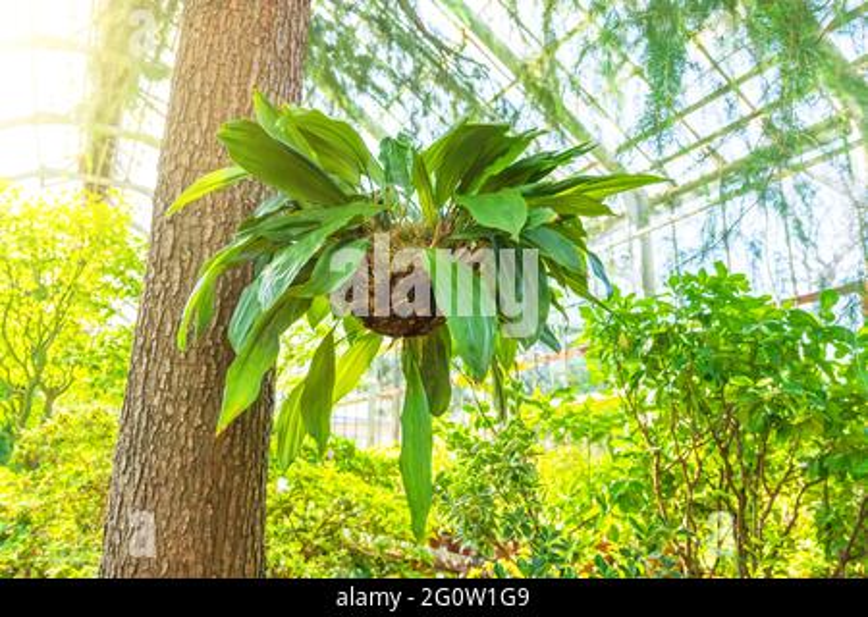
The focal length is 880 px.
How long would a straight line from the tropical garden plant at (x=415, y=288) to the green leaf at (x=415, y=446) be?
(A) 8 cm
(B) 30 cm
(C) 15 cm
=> B
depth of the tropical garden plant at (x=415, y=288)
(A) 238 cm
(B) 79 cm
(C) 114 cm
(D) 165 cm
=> D
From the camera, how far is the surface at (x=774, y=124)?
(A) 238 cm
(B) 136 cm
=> A
